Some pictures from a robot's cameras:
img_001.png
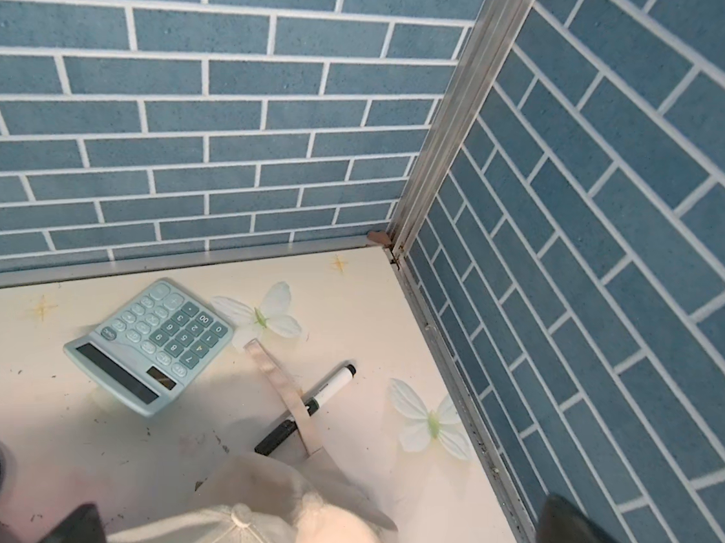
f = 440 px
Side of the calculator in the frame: left.
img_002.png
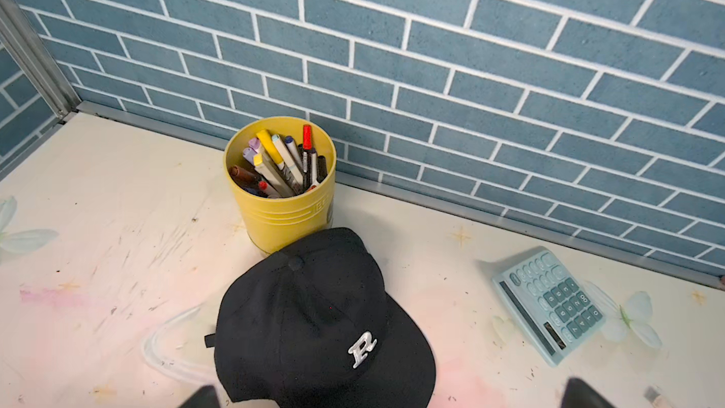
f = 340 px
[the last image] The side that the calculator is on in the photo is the right.
